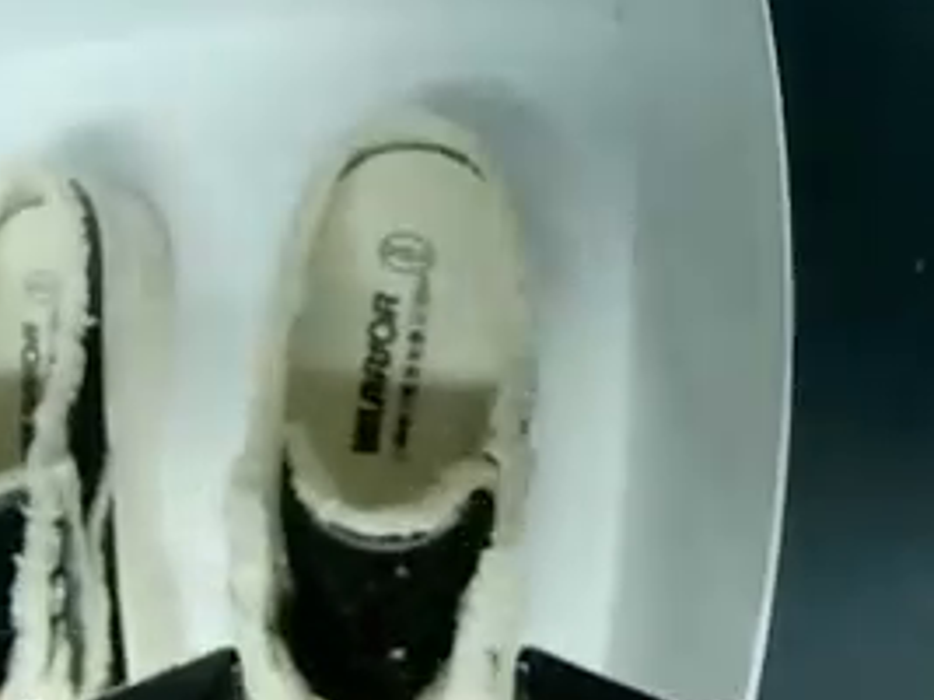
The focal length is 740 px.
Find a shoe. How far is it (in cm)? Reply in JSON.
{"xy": [383, 467], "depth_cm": 23.7}
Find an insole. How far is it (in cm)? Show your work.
Position in the image: (400, 344)
Endpoints: (304, 307), (516, 352)
Size in the image = sqrt((516 - 304)^2 + (352 - 307)^2) = 217 px
Physical size: about 6.8 cm
Depth = focal length * physical size / size in the image = 740 * 6.8 / 217 = 23.2 cm
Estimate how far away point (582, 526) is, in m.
0.25
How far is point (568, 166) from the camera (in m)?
0.24
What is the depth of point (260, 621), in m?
0.18
